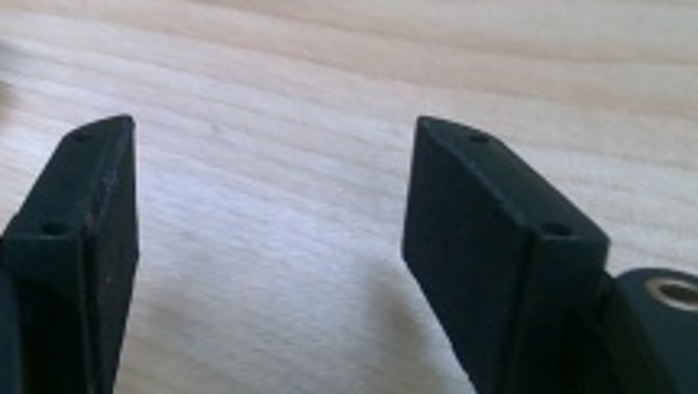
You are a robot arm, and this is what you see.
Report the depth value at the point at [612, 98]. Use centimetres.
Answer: The camera is 14.3 centimetres from the point at [612, 98].
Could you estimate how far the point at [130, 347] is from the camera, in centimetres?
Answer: About 10.9 centimetres from the camera.
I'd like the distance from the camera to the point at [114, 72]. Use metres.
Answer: Approximately 0.133 metres.
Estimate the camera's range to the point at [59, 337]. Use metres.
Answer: Approximately 0.070 metres.
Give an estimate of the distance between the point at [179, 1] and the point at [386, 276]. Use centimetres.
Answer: I get 7.2 centimetres.
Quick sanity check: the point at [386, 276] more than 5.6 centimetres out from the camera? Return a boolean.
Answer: true
